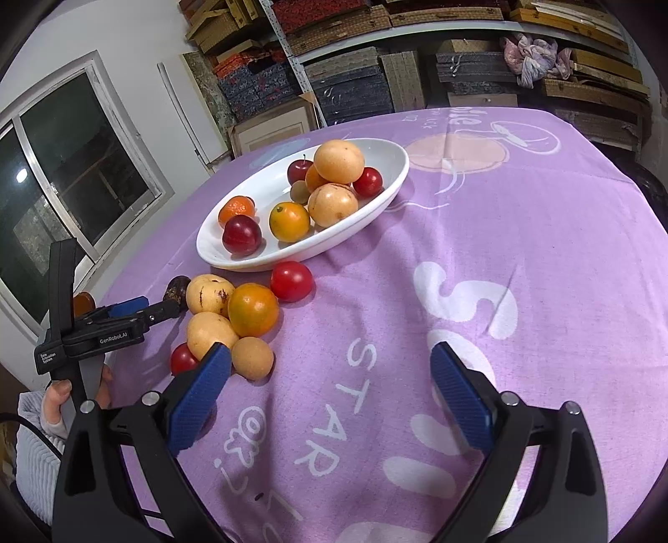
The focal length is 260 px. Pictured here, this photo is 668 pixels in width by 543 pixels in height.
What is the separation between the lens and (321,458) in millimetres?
112

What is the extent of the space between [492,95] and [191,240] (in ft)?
4.25

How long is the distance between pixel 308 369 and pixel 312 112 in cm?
135.7

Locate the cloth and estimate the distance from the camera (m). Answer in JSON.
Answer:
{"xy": [502, 251], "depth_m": 0.161}

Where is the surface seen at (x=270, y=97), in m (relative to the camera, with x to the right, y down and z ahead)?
(-0.368, -1.095, 1.274)

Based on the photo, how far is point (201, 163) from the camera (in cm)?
136.4

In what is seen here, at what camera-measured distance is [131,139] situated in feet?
3.23

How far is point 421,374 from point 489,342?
45mm

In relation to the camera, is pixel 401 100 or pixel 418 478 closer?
pixel 418 478

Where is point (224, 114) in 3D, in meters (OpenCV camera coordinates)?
(-0.720, -1.092, 1.392)

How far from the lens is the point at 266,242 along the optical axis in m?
0.26

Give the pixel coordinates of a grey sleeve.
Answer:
(36, 470)

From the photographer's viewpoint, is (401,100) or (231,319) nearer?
(231,319)

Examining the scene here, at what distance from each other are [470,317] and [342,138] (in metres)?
0.47

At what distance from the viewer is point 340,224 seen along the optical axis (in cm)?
18.2

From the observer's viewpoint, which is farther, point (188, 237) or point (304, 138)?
point (304, 138)

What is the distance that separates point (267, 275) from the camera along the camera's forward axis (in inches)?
9.22

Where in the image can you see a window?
(63, 168)

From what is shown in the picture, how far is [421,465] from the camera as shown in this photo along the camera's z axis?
0.303 feet

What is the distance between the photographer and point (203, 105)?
1246mm
